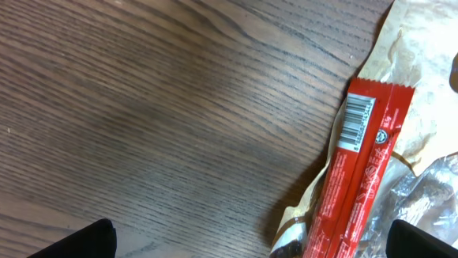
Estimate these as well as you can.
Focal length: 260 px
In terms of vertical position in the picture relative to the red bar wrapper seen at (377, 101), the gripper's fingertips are further down.
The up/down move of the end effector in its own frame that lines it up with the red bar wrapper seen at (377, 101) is 3.0 cm up.
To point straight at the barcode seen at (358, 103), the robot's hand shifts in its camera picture up.
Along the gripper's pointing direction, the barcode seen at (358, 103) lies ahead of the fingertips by 7.4 cm.
